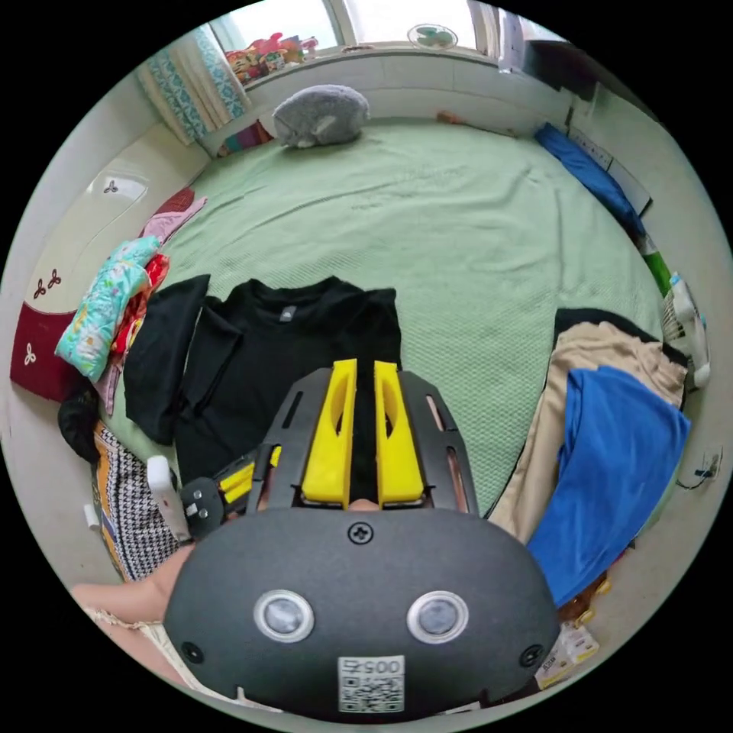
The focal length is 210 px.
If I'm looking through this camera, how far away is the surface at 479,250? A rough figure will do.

Roughly 31 cm from the viewpoint.

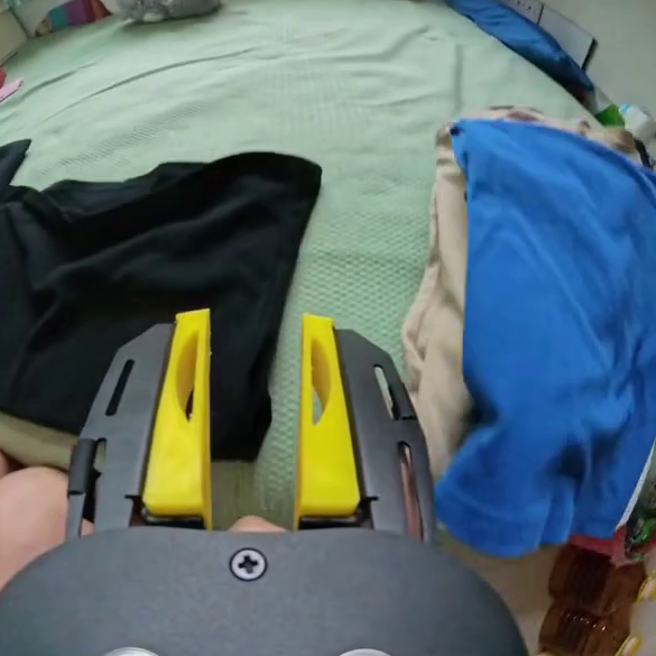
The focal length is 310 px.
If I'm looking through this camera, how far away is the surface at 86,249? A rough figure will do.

Roughly 26 cm from the viewpoint.

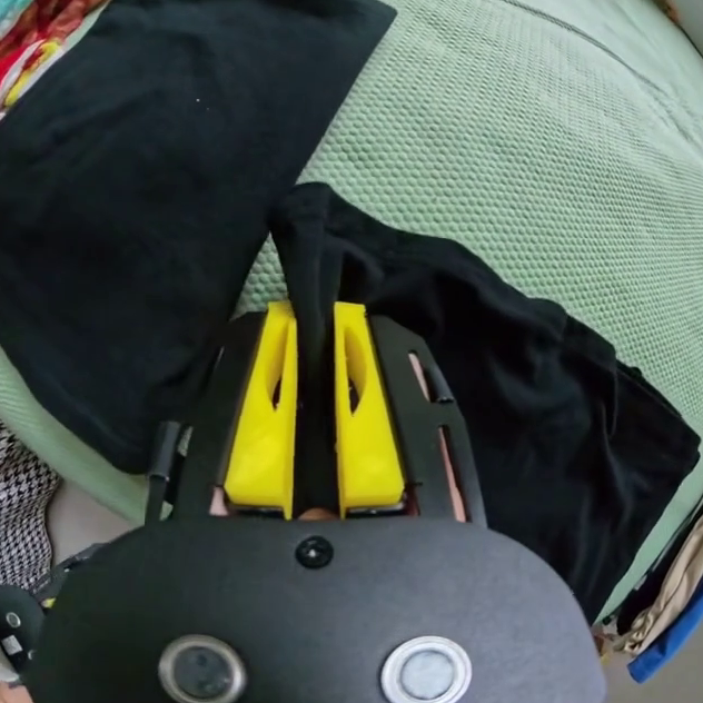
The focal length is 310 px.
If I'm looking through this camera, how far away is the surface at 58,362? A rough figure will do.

Roughly 15 cm from the viewpoint.

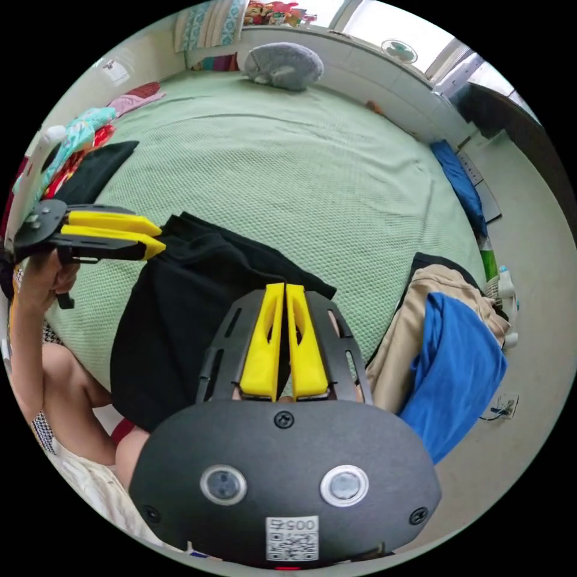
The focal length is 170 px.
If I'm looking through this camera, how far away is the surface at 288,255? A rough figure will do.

Roughly 23 cm from the viewpoint.

